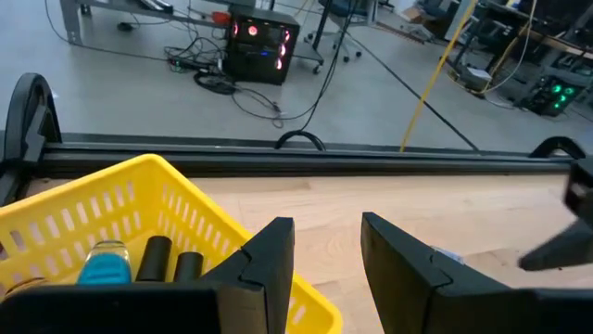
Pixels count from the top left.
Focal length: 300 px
Q1. The yellow bin at x=134, y=202 right of the gripper?
A1. no

Q2. How do I get my jaws over to the black cylindrical cap at x=155, y=258? Need all three directions. In m, please. A rough figure will do.
A2. 0.10m left; 0.06m down; 0.06m forward

Q3. how far do I still have to push forward to be even with the yellow bin at x=134, y=202
In m, please. A rough figure will do.
A3. 0.07m

